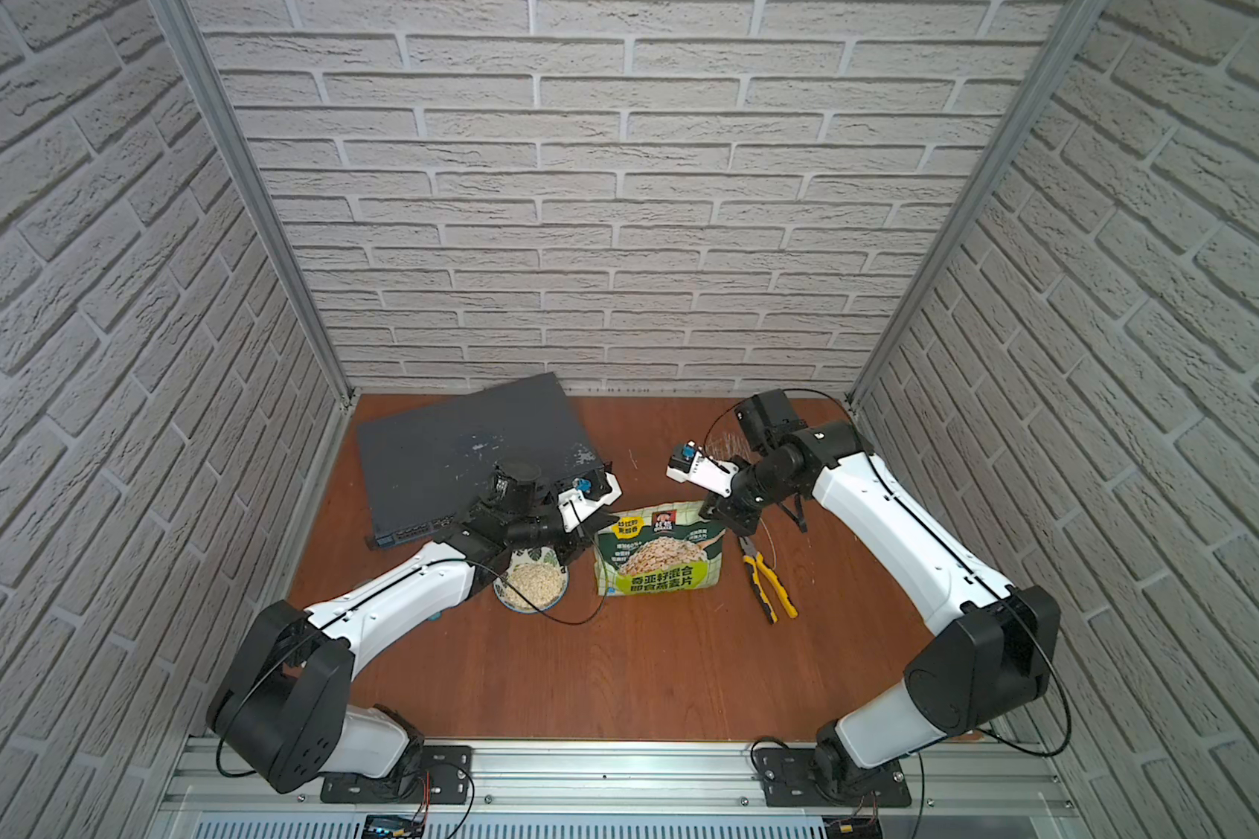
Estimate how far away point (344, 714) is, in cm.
45.5
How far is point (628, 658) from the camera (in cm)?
86.5
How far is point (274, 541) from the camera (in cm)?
100.7
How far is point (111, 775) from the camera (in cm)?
65.0
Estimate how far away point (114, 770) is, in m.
0.65
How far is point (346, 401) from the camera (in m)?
1.26
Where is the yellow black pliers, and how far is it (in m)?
(755, 562), 0.954 m
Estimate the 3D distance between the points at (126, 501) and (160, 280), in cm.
29.1
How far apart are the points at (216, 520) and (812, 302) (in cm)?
113.7
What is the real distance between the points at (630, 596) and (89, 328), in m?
0.81
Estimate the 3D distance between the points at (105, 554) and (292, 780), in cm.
40.6
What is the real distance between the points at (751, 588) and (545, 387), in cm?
60.5
